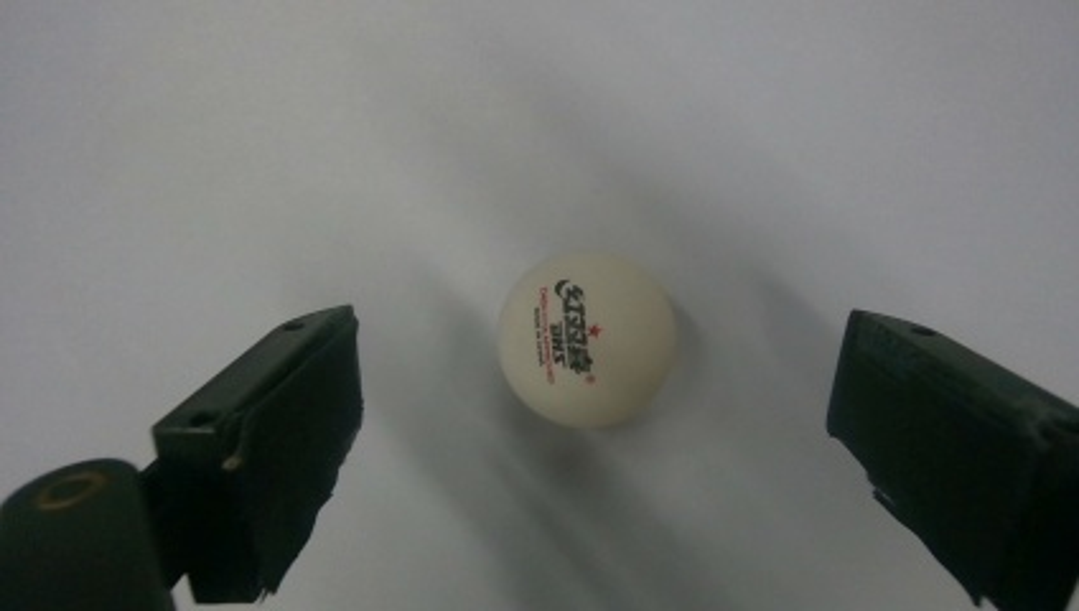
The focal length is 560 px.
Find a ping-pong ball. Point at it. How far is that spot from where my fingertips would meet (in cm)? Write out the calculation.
Where the fingertips would meet: at (582, 337), depth ≈ 11.2 cm
Ping-pong ball: at (586, 324), depth ≈ 10.8 cm
Ahead = object depth − fingertip depth = 10.8 − 11.2 = -0.4 cm
Right of the fingertips ≈ 0.1 cm
Down from the fingertips ≈ -0.3 cm
Total distance = √(ahead² + right² + down²) = √((-0.4)² + 0.1² + (-0.3)²) = 0.5 cm
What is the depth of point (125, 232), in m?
0.15
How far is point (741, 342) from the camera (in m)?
0.15
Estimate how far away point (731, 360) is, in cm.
14.8
